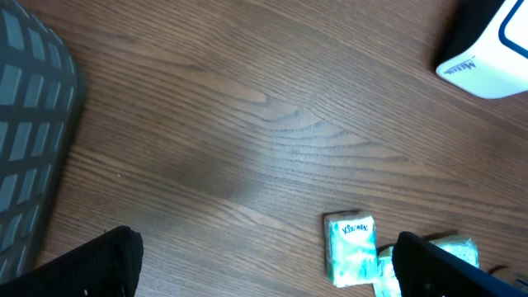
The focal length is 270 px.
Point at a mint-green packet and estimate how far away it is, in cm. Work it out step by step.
Position in the image: (349, 226)
Edges: (326, 250), (376, 248)
Apparent size = √((376 - 326)² + (250 - 248)²) = 50 px
Real size ≈ 5.3 cm
Depth = focal length × real size / apparent size = 270 × 5.3 / 50 = 28.6 cm
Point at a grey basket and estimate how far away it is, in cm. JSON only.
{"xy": [41, 82], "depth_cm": 18.1}
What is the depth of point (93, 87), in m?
0.270
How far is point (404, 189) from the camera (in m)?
0.325
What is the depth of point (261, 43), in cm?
29.1
